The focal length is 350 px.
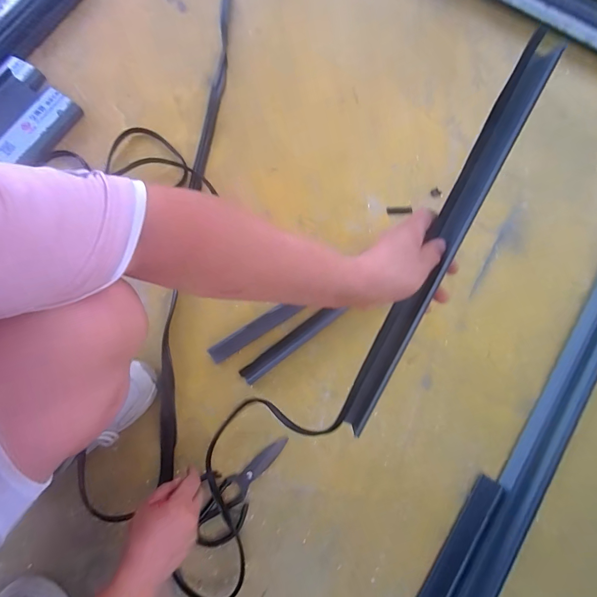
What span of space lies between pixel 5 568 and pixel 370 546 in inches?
22.17

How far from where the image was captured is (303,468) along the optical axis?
0.59m

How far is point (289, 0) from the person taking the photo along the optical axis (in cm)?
86.1

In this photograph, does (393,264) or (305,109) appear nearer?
(393,264)

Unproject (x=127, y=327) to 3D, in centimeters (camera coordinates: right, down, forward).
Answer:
(-14.0, 2.3, 28.9)

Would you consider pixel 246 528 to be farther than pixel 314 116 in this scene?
No

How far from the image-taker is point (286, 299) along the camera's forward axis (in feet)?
1.15

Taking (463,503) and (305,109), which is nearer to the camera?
(463,503)

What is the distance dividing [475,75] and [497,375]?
25.54 inches

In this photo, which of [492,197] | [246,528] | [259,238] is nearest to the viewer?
[259,238]

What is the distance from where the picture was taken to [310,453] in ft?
1.94

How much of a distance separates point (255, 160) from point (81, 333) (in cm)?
58.2

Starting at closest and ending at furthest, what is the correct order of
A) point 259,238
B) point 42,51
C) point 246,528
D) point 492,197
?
point 259,238 < point 246,528 < point 492,197 < point 42,51

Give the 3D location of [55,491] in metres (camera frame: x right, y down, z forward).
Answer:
(-0.401, 0.318, 0.583)

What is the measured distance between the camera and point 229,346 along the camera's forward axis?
0.62m

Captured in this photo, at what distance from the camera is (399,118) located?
2.510 ft

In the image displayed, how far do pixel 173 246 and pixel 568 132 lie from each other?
86.8 centimetres

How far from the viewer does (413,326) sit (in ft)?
1.31

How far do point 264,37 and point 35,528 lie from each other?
3.501 ft

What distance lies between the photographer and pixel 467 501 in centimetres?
58.2

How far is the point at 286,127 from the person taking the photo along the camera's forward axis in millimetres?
769

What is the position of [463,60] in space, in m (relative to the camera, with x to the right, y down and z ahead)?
(0.371, -0.533, 0.793)

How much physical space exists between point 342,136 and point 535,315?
0.53 metres
